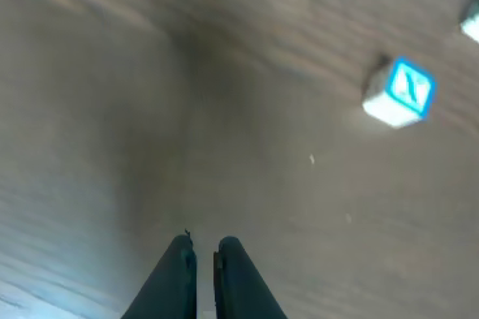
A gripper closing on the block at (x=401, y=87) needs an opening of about 1.7 inches.
